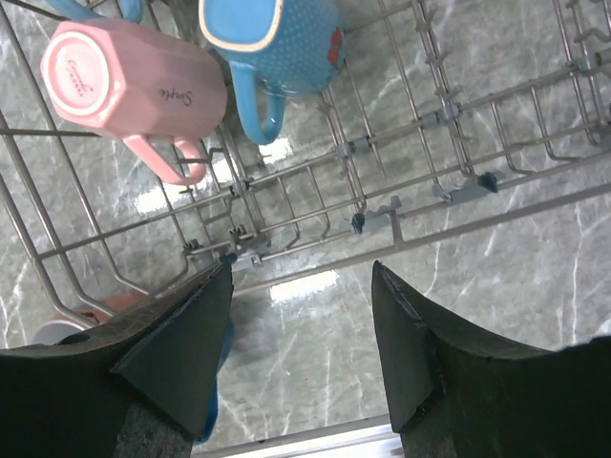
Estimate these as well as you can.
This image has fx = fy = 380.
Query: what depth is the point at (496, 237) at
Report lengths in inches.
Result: The point at (496, 237) sits about 13.6in away.
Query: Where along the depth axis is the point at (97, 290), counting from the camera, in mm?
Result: 432mm or so.
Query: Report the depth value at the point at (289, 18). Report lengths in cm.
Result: I'd say 20.6cm.
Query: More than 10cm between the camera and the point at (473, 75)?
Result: yes
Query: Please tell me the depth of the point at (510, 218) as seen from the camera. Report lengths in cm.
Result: Roughly 33.9cm.
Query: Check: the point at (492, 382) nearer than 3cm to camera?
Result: no
